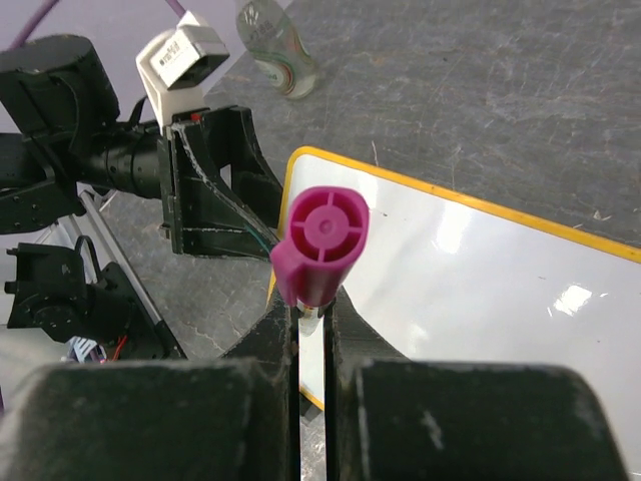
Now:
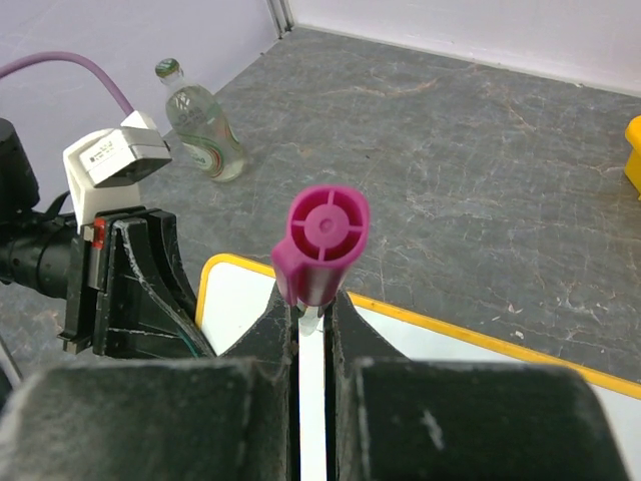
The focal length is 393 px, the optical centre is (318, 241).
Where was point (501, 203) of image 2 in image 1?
[600, 100]
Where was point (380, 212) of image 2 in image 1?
[455, 119]
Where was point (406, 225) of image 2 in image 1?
[483, 132]
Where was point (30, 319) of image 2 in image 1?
[139, 231]
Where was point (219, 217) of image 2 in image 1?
[293, 134]
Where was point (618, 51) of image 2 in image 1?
out of view
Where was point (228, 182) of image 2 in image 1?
[301, 99]
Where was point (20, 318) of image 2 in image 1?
[132, 231]
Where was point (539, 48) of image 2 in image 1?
out of view
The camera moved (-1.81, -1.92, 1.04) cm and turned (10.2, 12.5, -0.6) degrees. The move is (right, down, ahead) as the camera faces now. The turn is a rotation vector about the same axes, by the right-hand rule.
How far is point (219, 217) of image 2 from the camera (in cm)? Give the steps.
Same point in image 1: (293, 134)
Lens distortion: small
Corrected for the turn = (293, 134) rotated by (-10.2, -12.5, 0.6) degrees = (207, 203)
Parallax in y = 203 − 217 = -14 px
Pixels from centre = 203 − 241 = -38 px
Depth = (focal length × move down − pixels from centre × move ahead) ÷ parallax = (393 × (-1.92) − (-38) × 1.04) ÷ (-14) = (-754.56 − (-39.52)) ÷ (-14) = -715.04 ÷ (-14) = 51.1 cm
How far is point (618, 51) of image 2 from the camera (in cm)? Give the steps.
Same point in image 1: out of view, so can't triangulate
Depth by eye ≈ 47.3 cm
